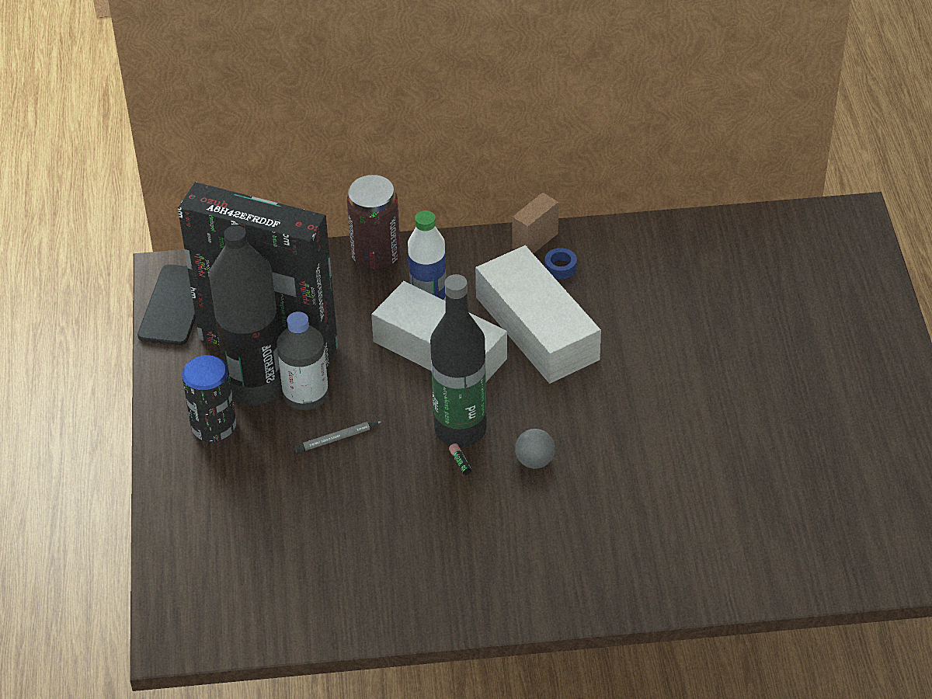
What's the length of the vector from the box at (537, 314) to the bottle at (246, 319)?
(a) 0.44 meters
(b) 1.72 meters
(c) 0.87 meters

(a)

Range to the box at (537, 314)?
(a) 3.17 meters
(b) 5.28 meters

(a)

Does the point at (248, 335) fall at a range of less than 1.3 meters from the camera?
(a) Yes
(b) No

(b)

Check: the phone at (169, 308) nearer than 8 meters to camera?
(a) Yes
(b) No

(a)

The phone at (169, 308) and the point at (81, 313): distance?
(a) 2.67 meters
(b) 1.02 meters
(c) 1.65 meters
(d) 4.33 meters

(b)

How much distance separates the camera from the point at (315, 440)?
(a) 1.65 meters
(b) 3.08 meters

(b)

